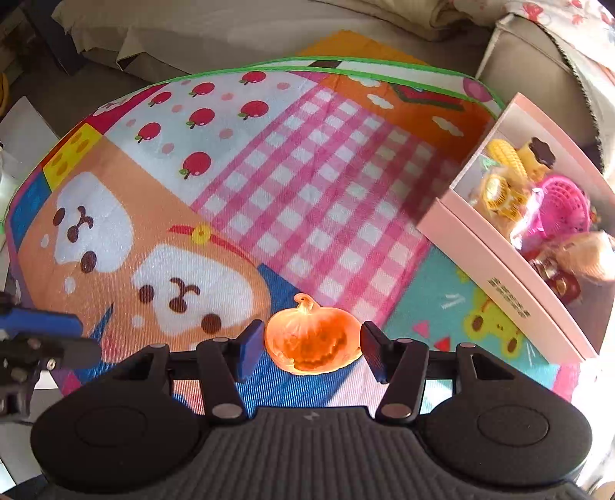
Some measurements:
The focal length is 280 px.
estimated depth of point (293,302): 0.211 meters
distance the patchwork play mat @ (268,173) to the pink box @ (499,262): 0.202 meters
distance camera to the patchwork play mat @ (268,173): 0.240 meters
more remote of point (274,49) and the pink box @ (499,262): point (274,49)
point (521,312) depth value: 0.187 meters
range to point (75,205): 0.227 meters
point (165,175) z-depth: 0.239 meters
